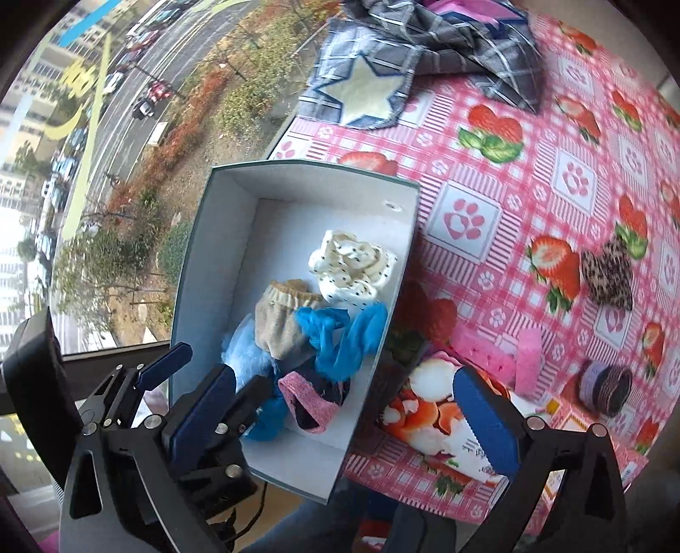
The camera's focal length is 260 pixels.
Is pixel (512,368) at a shallower depth than pixel (411,462)? Return JSON.
Answer: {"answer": true}
Give me the depth of pixel (451,116). Answer in mm. Return JSON.
Answer: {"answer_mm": 260}
Less than 400 millimetres from the camera: is that where pixel (258,443) is? Return JSON.
Answer: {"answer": true}
Now find how far pixel (485,253) is from pixel (451,116). Answer in mm. Return JSON.
Answer: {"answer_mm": 182}
dist pixel (411,462) to pixel (327,235) (mm)? Return JSON.
Answer: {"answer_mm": 282}
Give the depth of pixel (485,253) relative to the camera. Answer in mm. Return JSON.
Answer: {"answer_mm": 257}
